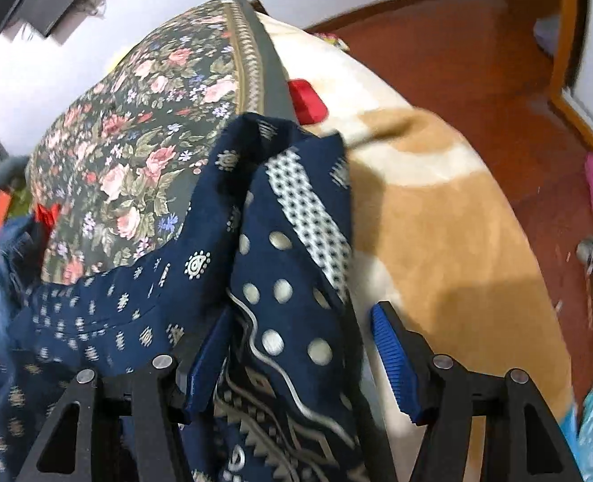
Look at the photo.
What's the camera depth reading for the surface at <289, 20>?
The distance between the camera and the surface at <289, 20> comes out to 1.055 meters.
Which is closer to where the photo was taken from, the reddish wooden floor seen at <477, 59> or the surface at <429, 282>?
In this photo, of the reddish wooden floor seen at <477, 59> and the surface at <429, 282>, the one closer to the camera is the surface at <429, 282>.
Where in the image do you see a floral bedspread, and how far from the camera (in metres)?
<136, 131>, 0.297 meters
